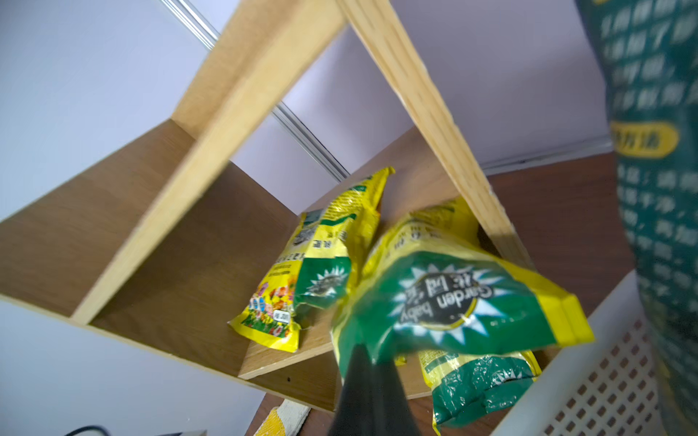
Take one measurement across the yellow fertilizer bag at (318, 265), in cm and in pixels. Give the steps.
True span ≈ 19.5 cm
Endpoints: (265, 345), (382, 169)
Apparent span = √((382 − 265)² + (345 − 169)²) = 211 px
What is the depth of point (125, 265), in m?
0.17
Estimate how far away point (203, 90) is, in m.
0.33
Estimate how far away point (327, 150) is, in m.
0.67
